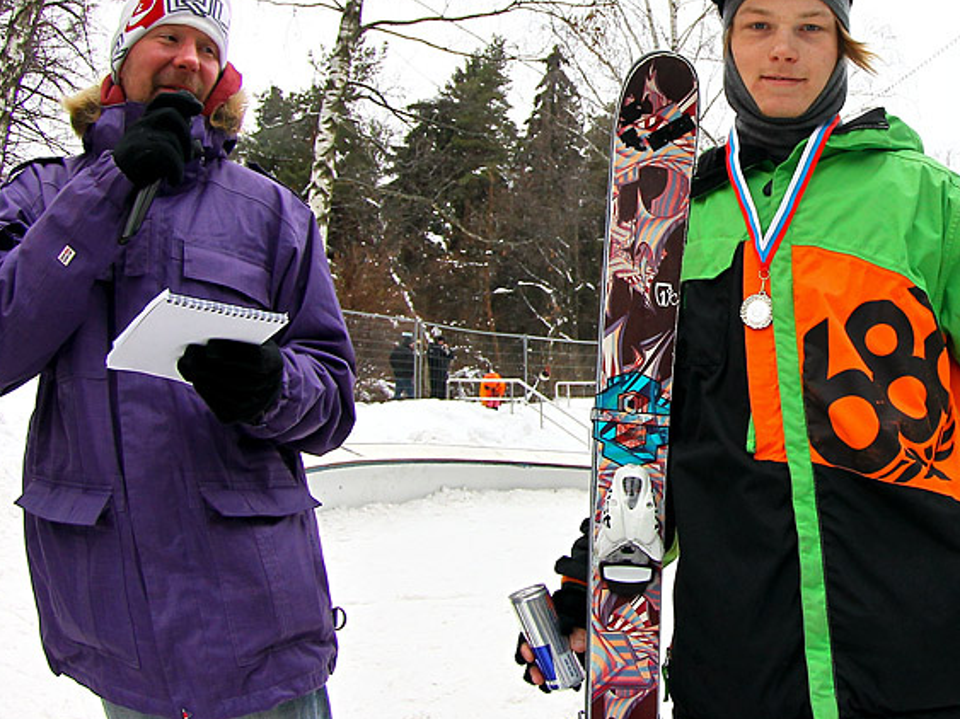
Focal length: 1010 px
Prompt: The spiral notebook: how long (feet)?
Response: 0.7 ft

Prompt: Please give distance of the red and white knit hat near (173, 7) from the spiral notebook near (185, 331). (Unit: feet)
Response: 1.8 ft

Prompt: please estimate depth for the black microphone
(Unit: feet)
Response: 4.3 ft

